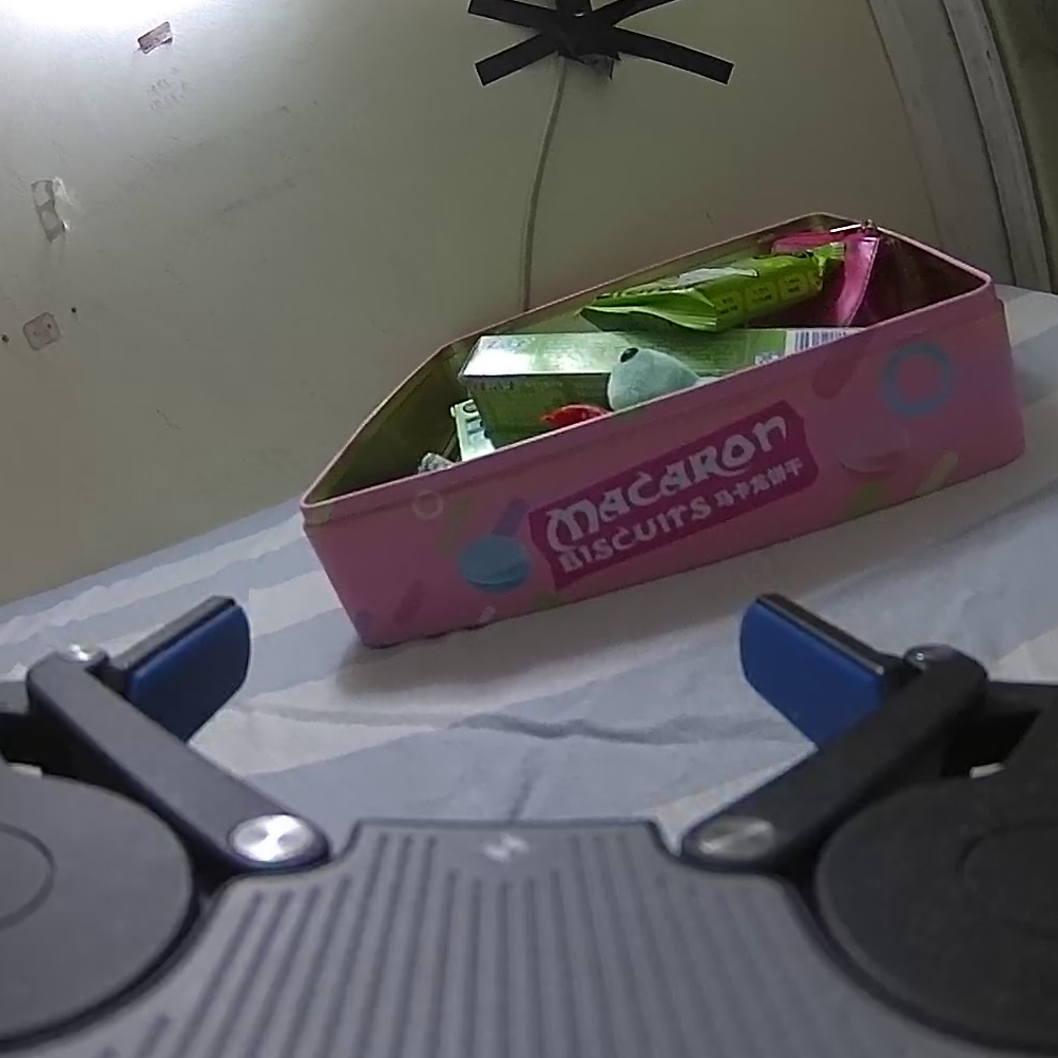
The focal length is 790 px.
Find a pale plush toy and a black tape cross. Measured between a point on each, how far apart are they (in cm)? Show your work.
Pale plush toy: pixel (646, 374), depth ~ 30.5 cm
Black tape cross: pixel (576, 32), depth ~ 52.9 cm
Difference across the image ~ 27.3 cm
Depth difference = 52.9 - 30.5 = 22.4 cm
Distance = sqrt(difference across the image**2 + depth difference**2) = sqrt(27.3**2 + 22.4**2) = 35.3 cm
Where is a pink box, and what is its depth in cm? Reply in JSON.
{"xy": [892, 412], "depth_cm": 26.1}
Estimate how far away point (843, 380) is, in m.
0.260
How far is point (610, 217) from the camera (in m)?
0.578
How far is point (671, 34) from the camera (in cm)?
53.9
